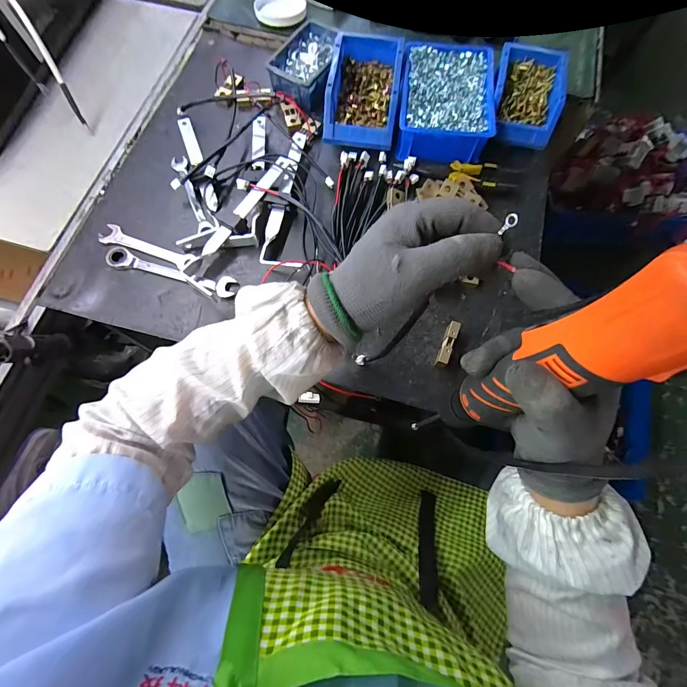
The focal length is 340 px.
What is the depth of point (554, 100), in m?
0.536
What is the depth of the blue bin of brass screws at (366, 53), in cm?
56.7
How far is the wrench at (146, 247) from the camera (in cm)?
52.1
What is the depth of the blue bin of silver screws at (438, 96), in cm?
56.9
